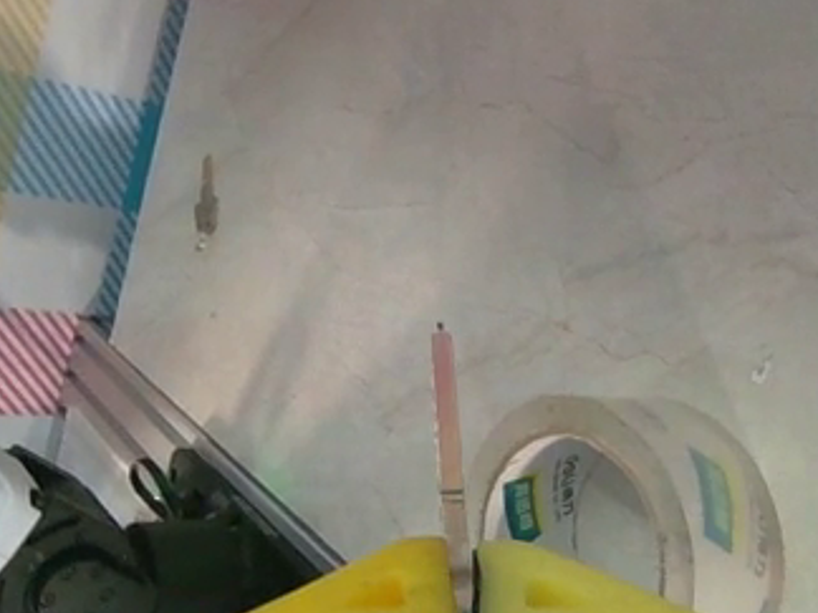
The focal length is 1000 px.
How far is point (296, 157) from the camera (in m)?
0.567
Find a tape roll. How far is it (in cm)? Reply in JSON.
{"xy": [645, 493], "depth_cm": 29.6}
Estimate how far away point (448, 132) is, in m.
0.468
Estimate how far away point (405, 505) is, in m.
0.452
